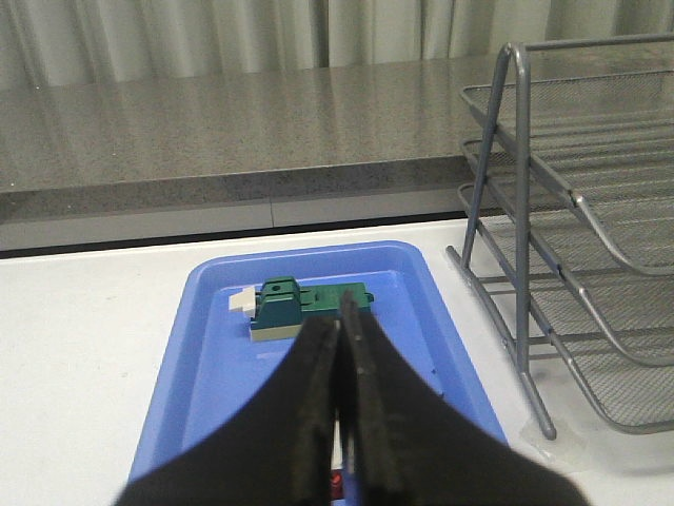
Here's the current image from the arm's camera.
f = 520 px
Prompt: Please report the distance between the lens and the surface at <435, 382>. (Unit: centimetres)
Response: 44.9

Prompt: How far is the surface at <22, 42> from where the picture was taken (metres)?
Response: 1.155

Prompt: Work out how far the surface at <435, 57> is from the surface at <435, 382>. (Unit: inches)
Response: 37.9

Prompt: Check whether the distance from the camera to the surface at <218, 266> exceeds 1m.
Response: No

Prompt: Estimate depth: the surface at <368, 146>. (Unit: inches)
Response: 28.2

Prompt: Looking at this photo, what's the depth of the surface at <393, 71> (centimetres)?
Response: 113.0

